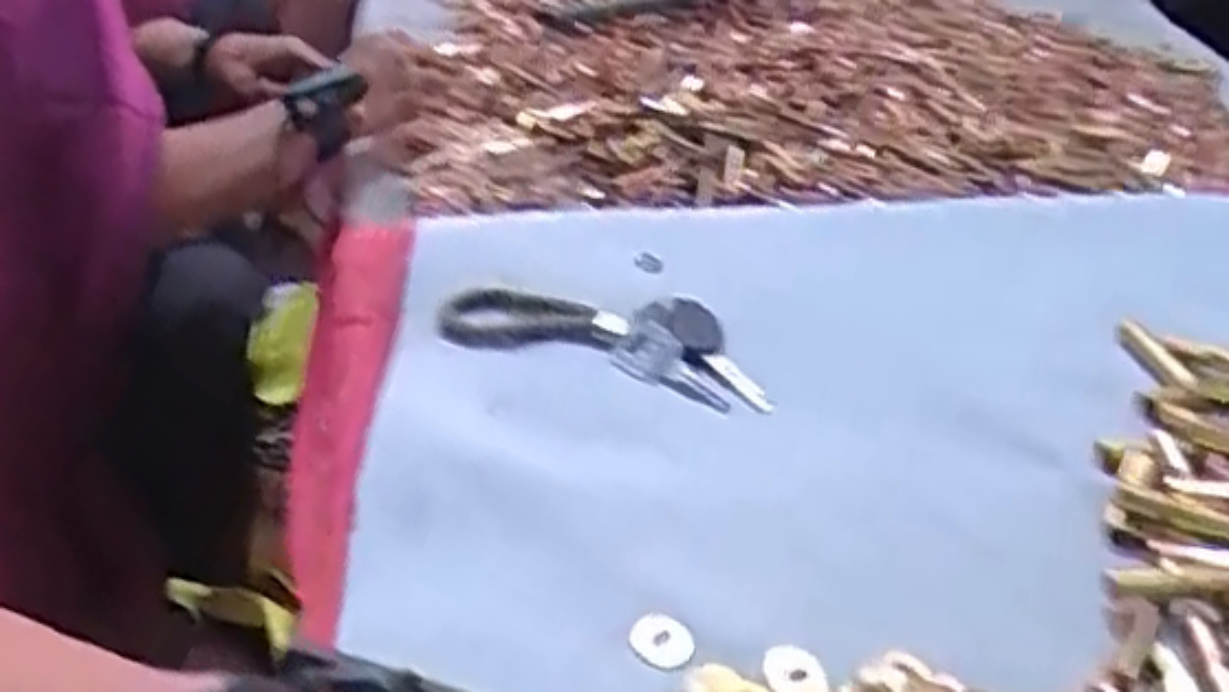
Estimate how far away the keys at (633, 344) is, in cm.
52.2
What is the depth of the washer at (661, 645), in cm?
39.4
